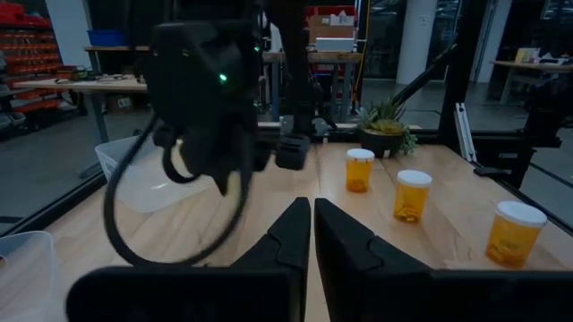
[INFO] gap fingertips the white cap at (516, 211): 33 centimetres
